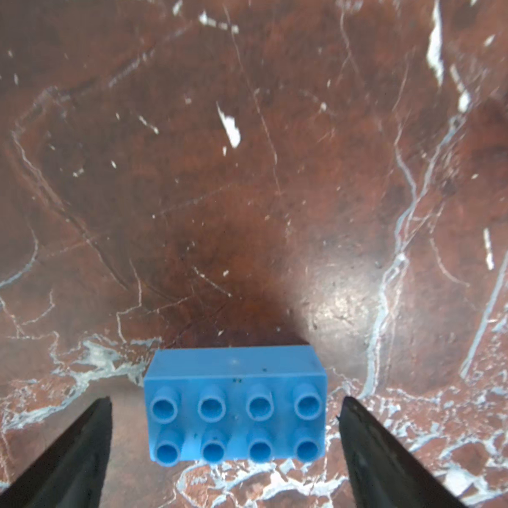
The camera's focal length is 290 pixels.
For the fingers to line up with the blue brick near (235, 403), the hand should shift 0.2in right.
